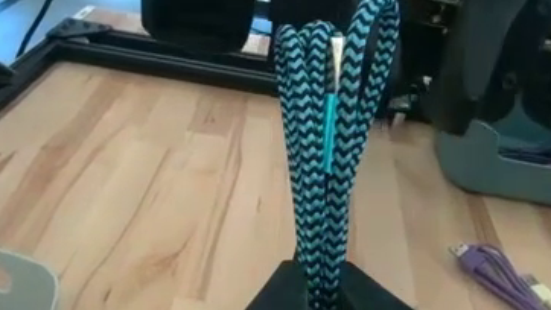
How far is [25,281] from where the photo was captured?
0.248 m

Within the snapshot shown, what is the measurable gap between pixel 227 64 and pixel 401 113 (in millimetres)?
225

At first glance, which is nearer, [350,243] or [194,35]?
[194,35]

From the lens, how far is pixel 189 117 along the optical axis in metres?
0.544

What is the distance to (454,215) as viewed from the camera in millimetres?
462

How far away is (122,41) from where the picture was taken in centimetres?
65.5

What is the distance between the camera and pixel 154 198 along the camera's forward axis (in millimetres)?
424

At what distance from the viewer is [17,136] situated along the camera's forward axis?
0.472 meters

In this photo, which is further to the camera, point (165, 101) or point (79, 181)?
point (165, 101)

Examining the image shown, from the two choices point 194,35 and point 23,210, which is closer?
point 194,35

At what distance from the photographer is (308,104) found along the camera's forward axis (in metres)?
0.097

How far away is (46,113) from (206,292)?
11.34 inches

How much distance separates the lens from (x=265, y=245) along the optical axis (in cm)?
39.4

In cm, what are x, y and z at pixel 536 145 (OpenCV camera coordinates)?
(30.5, -1.1, 57.8)

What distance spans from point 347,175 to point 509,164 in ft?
1.404

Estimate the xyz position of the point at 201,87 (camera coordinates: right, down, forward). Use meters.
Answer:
(-0.089, -0.080, 0.606)

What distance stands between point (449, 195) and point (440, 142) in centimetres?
6.5
